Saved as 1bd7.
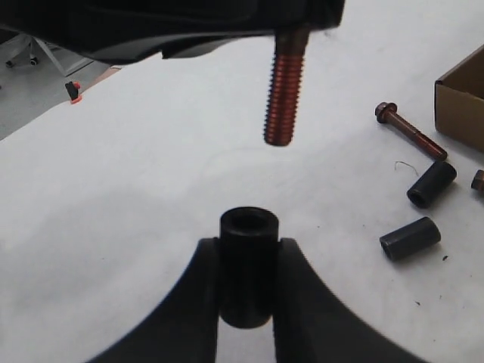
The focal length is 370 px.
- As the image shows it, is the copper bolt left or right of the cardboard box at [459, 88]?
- Left.
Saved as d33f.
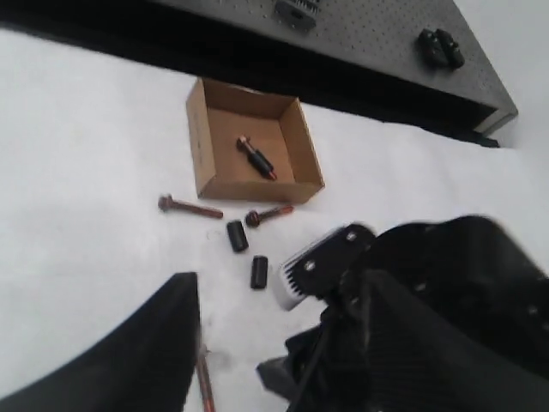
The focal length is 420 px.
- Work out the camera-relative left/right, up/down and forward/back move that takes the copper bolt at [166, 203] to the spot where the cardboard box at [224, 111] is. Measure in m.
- Right by 0.046 meters; up by 0.121 meters; forward by 0.128 meters.
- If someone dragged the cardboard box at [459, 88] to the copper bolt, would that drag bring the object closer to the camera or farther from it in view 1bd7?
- Closer.
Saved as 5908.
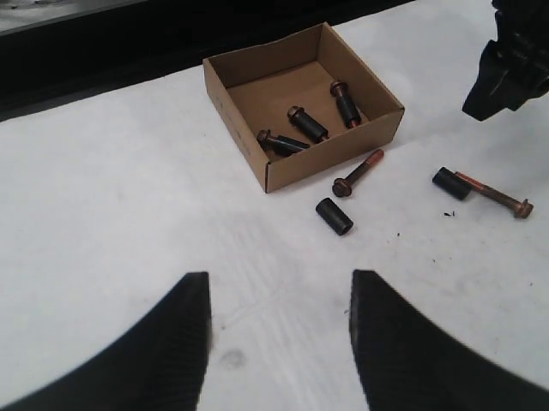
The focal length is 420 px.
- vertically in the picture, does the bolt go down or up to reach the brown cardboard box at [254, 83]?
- Up.
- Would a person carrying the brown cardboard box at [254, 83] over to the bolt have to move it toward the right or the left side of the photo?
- Right.
